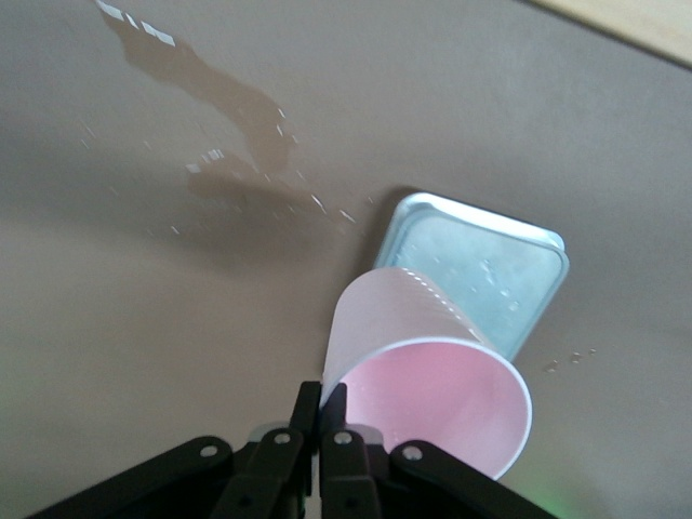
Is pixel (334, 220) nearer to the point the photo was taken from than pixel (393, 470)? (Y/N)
N
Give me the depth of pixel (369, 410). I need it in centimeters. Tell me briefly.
That's 20.4 cm.
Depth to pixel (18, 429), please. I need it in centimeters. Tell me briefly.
The camera is 40.6 cm from pixel (18, 429).
